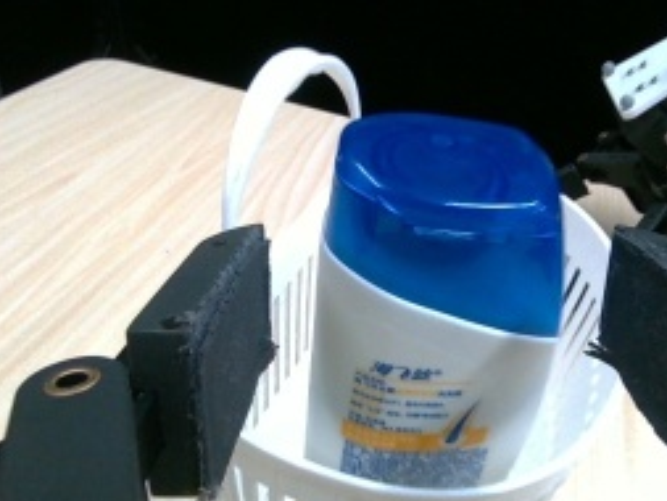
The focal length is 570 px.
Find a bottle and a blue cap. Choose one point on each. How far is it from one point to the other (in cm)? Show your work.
Bottle: at (438, 259), depth ≈ 10.2 cm
Blue cap: at (444, 217), depth ≈ 9.9 cm
Gap in the image plane ≈ 0.7 cm
Depth gap = 10.2 − 9.9 = 0.3 cm
Distance = √(gap in the image plane² + depth gap²) = √(0.7² + 0.3²) = 0.8 cm
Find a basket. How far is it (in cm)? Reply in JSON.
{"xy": [296, 499], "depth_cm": 13.5}
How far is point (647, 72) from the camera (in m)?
0.292
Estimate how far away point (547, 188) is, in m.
0.109
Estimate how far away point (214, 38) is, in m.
1.270
